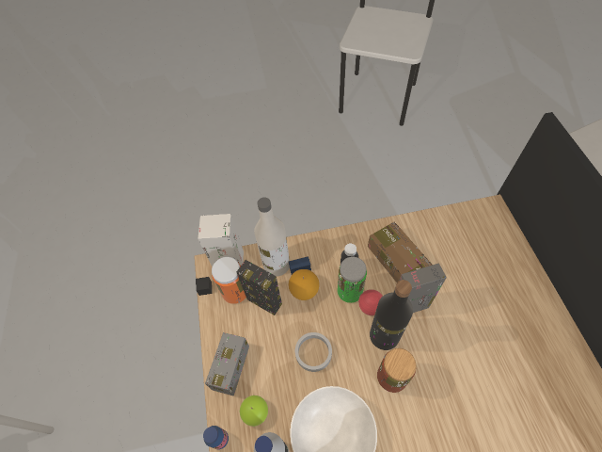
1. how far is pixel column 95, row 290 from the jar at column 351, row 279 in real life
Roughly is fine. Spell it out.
sixty inches
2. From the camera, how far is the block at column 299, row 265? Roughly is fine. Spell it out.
forty-five inches
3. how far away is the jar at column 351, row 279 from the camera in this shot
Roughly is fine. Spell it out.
thirty-nine inches
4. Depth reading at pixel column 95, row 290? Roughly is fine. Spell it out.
eighty inches
